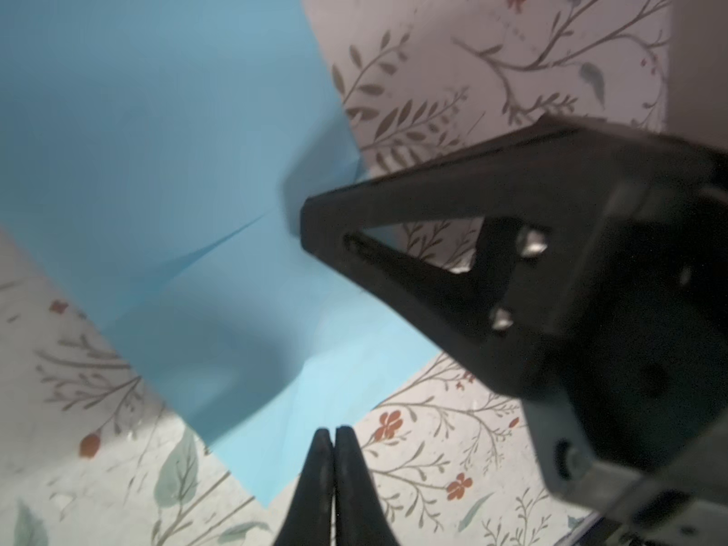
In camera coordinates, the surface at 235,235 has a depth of 3.8 inches.
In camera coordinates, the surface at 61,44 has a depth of 2.7 inches.
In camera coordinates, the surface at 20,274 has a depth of 2.9 inches.
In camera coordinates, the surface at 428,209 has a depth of 3.2 inches.
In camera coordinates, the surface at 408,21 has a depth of 4.3 inches.
